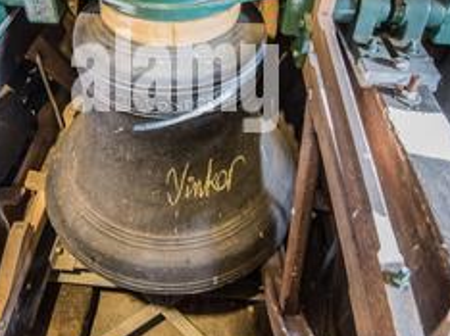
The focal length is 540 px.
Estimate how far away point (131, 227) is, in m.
1.364
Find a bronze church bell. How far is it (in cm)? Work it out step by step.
Location: (170, 164)
Endpoints: (162, 25), (174, 294)
Apparent size = sqrt((174 - 162)^2 + (294 - 25)^2) = 269 px
True size ≈ 67.4 cm
Depth = focal length * true size / apparent size = 540 * 67.4 / 269 = 135.3 cm
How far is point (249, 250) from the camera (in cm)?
138.5
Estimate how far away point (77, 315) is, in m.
1.934
